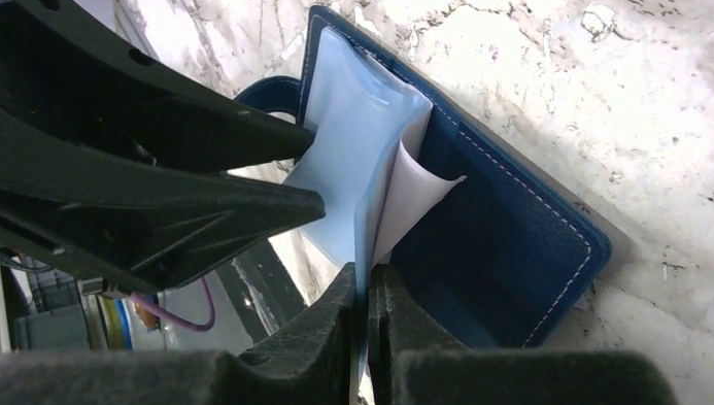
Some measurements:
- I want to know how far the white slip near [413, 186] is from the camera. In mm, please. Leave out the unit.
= 141
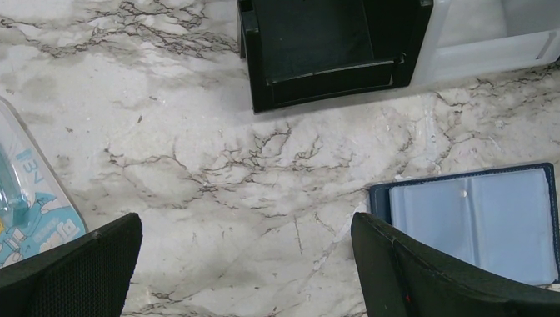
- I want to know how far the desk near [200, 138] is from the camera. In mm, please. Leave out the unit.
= 288
